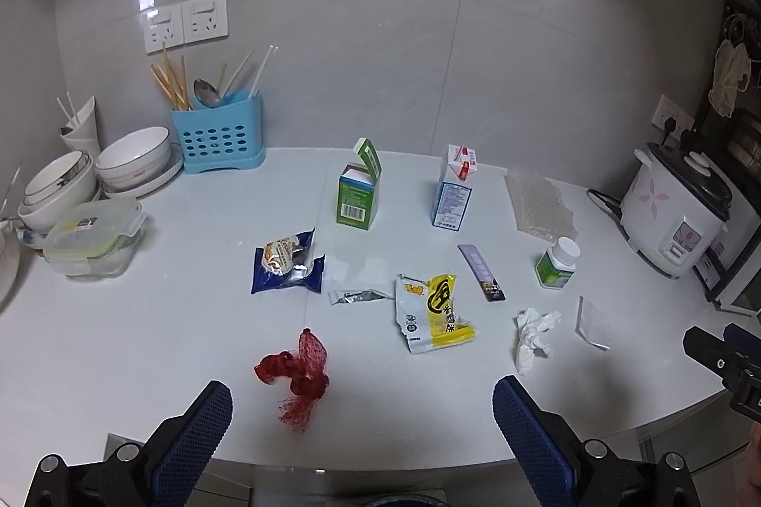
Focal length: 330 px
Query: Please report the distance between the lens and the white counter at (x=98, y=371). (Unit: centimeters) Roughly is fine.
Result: 28 centimeters
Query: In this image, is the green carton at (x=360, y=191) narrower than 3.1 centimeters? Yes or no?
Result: no
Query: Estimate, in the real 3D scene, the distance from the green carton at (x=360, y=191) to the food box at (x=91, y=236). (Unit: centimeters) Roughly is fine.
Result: 37 centimeters
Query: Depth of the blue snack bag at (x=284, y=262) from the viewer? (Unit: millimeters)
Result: 361 millimeters
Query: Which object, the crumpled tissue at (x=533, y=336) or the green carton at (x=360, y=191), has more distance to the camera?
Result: the green carton
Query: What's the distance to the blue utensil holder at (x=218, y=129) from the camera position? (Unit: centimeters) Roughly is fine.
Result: 46 centimeters
